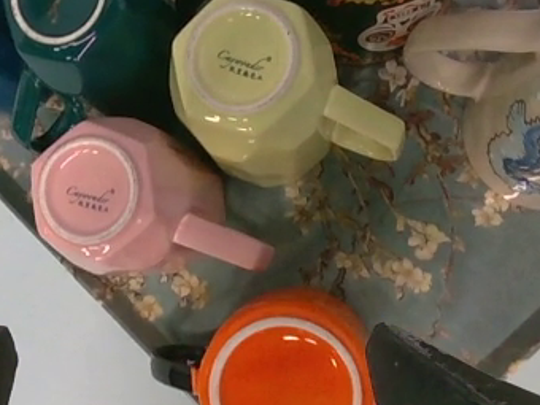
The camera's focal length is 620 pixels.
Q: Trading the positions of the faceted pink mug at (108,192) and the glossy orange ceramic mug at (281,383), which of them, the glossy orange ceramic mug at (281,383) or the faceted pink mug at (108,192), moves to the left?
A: the glossy orange ceramic mug
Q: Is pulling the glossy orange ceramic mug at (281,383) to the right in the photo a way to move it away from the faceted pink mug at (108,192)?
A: yes
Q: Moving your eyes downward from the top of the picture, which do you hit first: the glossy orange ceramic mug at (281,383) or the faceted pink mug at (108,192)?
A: the faceted pink mug
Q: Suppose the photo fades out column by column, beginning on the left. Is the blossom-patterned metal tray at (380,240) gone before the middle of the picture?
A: no
